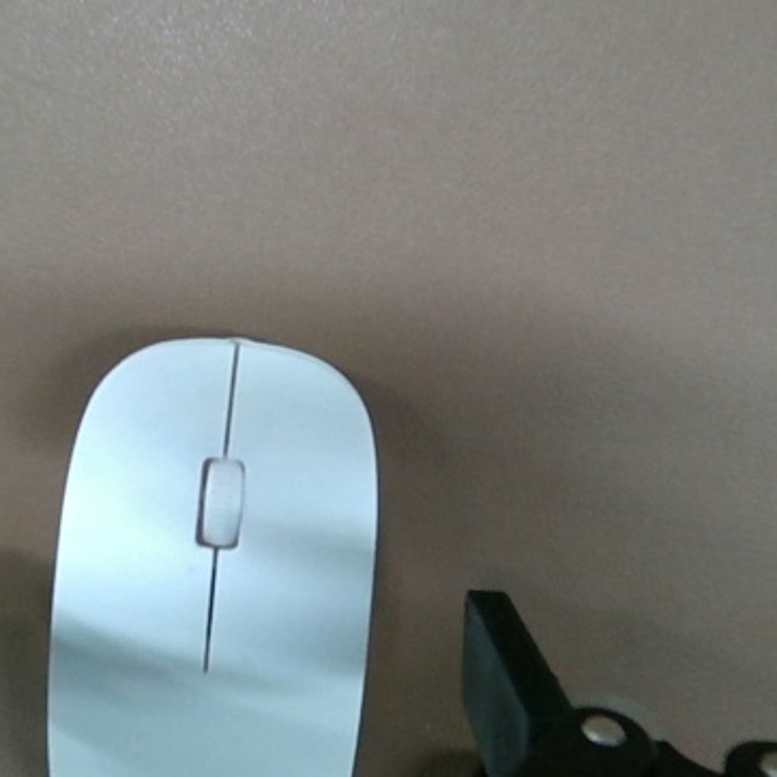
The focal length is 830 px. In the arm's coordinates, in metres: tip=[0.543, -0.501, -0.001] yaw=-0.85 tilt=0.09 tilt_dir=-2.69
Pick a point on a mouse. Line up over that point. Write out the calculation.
Mouse: at (217, 576)
Where the gripper would land: (220, 609)
Offset right in the image ≈ 0.001 m
Offset up in the image ≈ 0.014 m
Image right, in the arm's axes = (cos(yaw), sin(yaw)) = (cos(-0.85), sin(-0.85)) = (0.660, -0.751)
Image up, in the arm's axes = (-sin(yaw), cos(yaw)) = (0.751, 0.660)
Move = offset right * image right + offset up * image up = 0.001 * (0.660, -0.751) + 0.014 * (0.751, 0.660) = (0.011, 0.008) m
Goal = tip + move = (0.543, -0.501) + (0.011, 0.008) = (0.554, -0.493) m
Length of the move = sqrt(0.011^2 + 0.008^2) = 0.014 m
Lined up already (within 0.02 m)? 0.014 < 0.02, so yes
